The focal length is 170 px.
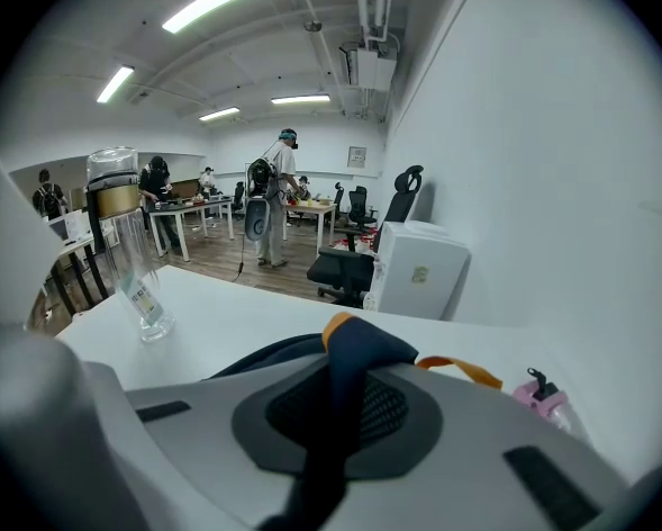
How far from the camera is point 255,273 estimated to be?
1.925 m

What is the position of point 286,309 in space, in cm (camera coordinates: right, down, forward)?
(-7.6, 7.5, 27.7)

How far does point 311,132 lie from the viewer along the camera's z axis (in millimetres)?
3850

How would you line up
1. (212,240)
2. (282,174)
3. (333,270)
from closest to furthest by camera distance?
1. (333,270)
2. (282,174)
3. (212,240)

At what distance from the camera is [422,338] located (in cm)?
23.0

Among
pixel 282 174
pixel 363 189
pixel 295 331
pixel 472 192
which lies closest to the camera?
pixel 295 331

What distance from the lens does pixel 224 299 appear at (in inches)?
11.16

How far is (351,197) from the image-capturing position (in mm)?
3712

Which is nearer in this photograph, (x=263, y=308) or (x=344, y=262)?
(x=263, y=308)

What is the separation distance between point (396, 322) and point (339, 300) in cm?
108.2

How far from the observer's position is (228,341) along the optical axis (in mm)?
202

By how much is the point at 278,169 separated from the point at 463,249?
6.116 feet

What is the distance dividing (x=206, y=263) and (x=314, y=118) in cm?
432.8

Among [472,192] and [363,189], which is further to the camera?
[363,189]

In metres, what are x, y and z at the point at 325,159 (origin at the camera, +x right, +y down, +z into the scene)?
(-0.177, -2.834, 4.131)

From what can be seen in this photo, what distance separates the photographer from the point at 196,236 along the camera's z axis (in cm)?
312.1

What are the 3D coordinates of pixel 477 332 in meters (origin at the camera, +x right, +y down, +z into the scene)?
(0.264, 0.121, 0.233)

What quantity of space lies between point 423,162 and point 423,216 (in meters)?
0.447

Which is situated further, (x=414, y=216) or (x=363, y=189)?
(x=363, y=189)

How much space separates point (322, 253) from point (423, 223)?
53.6 centimetres

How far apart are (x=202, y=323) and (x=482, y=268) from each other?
0.700 metres

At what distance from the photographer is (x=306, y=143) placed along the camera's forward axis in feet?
13.118

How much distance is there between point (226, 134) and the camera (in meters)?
4.086
